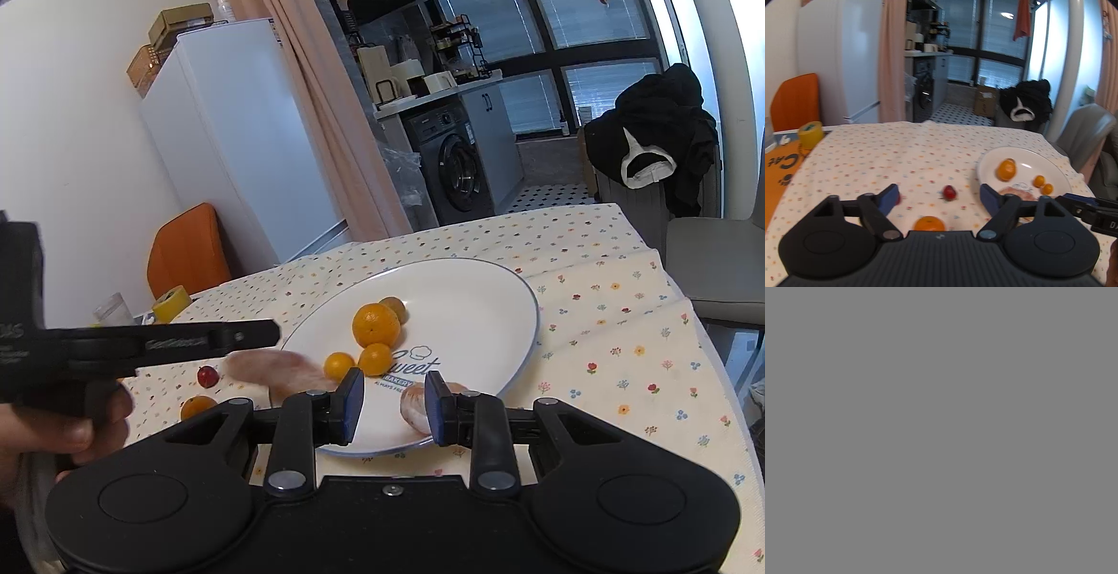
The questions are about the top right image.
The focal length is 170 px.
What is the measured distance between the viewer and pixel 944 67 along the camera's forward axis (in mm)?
2295

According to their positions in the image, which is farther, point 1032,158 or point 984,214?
point 1032,158

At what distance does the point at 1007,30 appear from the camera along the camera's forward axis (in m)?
1.987

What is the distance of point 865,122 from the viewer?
102.1 centimetres

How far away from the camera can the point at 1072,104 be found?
3.079 feet

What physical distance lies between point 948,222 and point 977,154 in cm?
19.8

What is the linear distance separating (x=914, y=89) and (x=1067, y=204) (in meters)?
1.549

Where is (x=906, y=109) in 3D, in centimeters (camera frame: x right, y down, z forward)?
(-33.2, -37.7, 157.9)

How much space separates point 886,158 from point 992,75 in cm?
268.0

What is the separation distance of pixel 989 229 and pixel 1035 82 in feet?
4.430

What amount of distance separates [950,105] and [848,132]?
8.222 feet

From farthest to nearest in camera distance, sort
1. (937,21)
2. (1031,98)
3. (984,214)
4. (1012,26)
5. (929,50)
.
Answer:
(937,21) > (1012,26) > (929,50) > (1031,98) > (984,214)

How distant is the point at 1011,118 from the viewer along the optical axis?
3.706ft

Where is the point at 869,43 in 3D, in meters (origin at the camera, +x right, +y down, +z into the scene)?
(-0.444, -0.652, 0.806)

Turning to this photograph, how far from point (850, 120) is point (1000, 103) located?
1.035 metres

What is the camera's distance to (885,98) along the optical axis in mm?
1125

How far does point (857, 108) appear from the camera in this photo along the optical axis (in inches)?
35.60

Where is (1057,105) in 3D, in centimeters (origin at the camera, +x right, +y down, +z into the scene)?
(93.8, -33.5, 102.6)

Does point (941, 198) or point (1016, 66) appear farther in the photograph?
point (1016, 66)

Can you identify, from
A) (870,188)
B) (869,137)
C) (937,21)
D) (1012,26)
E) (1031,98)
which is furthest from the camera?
(937,21)

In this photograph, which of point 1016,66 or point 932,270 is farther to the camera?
point 1016,66

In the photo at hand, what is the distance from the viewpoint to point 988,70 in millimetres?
2484

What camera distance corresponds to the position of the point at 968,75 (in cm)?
261.9
